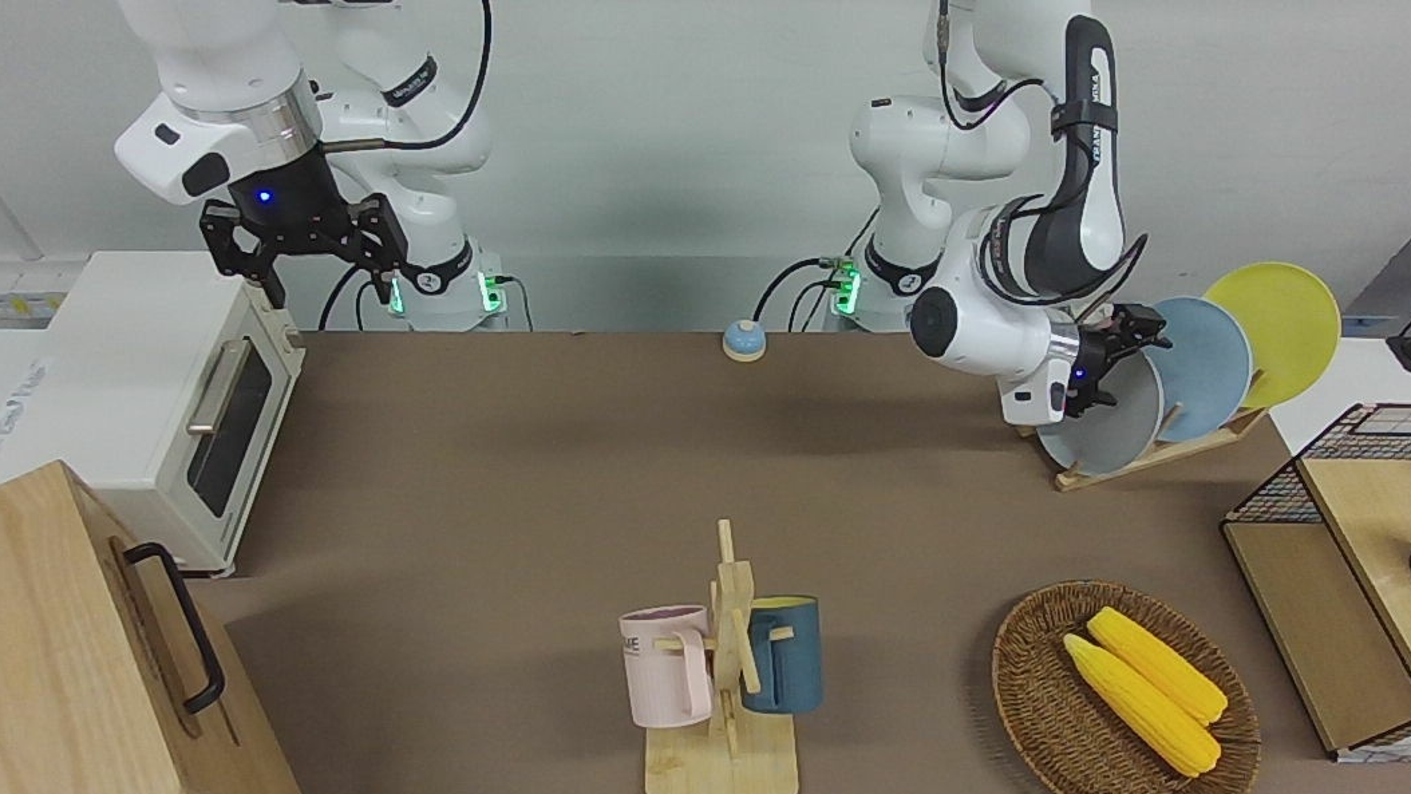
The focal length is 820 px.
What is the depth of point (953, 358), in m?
0.85
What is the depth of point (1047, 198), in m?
0.79
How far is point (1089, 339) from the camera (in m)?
0.92
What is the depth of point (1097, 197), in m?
0.76
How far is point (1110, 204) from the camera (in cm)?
76.6
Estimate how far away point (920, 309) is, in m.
0.86
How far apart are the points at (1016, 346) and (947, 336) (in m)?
0.08
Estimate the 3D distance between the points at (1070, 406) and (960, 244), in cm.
29.9
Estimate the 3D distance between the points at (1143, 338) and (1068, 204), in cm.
28.4
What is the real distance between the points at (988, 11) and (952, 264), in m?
0.25
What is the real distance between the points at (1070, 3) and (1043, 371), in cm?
35.5
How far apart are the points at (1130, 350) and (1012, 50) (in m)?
0.37
